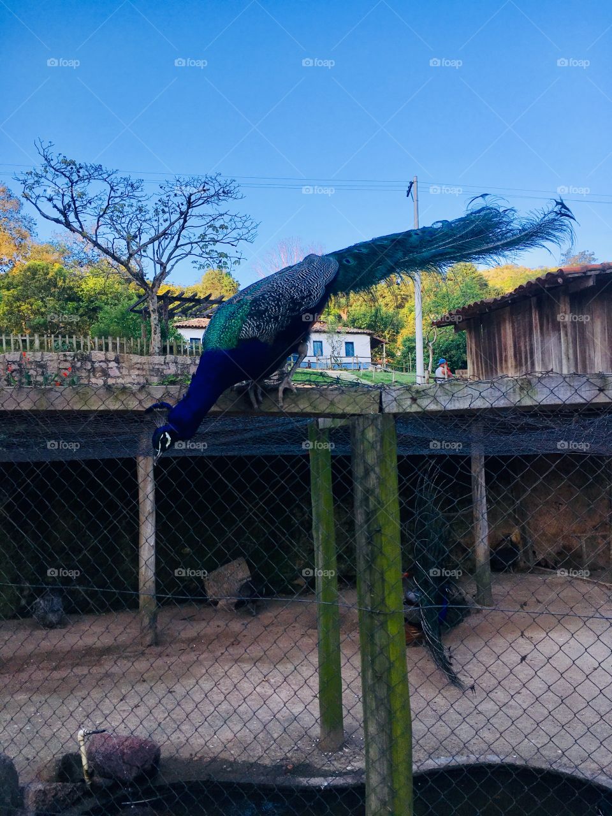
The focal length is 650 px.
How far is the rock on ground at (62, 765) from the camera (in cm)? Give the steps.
Endpoints: (35, 776), (82, 771)
Actual size ≈ 23.1 cm
Size in the image = √((82 - 35)² + (776 - 771)²) = 47 px
Depth = focal length · actual size / size in the image = 650 · 23.1 / 47 = 319.5 cm
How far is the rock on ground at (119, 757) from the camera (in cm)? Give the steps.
Endpoints: (86, 753), (159, 763)
Actual size ≈ 36.4 cm
Size in the image = √((159 - 86)² + (763 - 753)²) = 74 px
Depth = focal length · actual size / size in the image = 650 · 36.4 / 74 = 319.7 cm
